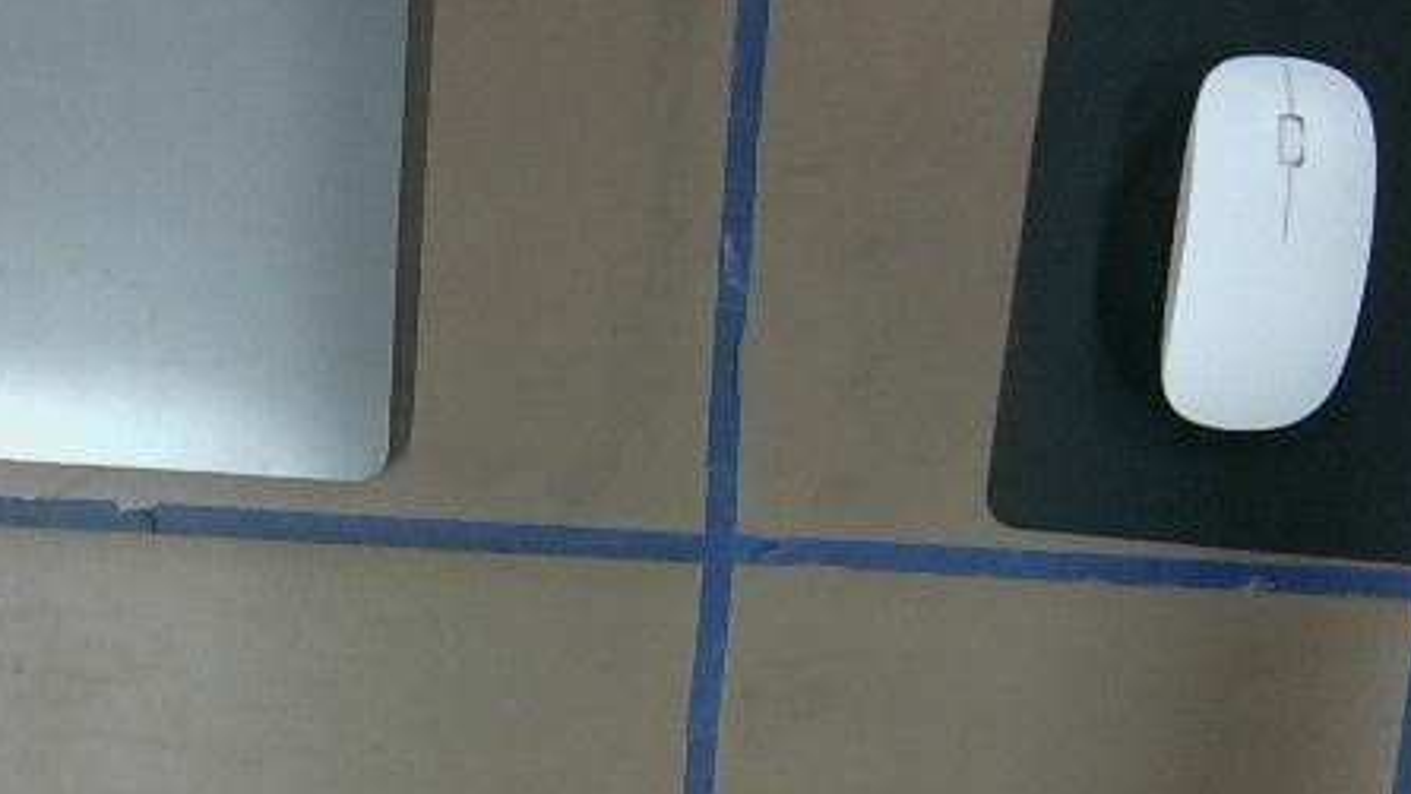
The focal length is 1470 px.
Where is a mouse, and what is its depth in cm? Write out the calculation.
Position in the image: (1270, 251)
Endpoints: (1248, 427), (1294, 59)
Size in the image = sqrt((1294 - 1248)^2 + (427 - 59)^2) = 371 px
Actual size ≈ 11.0 cm
Depth = focal length * actual size / size in the image = 1470 * 11.0 / 371 = 43.6 cm
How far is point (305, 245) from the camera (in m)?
0.447
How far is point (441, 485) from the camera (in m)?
0.466
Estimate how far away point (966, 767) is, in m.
0.487
